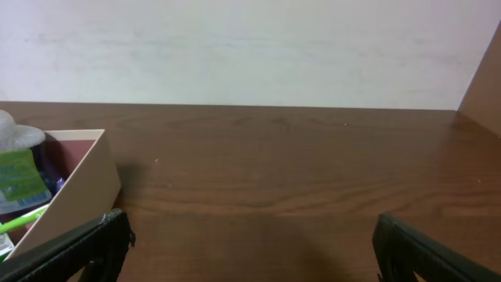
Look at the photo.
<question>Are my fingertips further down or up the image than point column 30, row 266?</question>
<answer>Up.</answer>
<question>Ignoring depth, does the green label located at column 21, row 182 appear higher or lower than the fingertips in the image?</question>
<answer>Higher.</answer>
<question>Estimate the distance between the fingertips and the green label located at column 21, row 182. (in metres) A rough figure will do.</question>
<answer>0.32 meters.</answer>
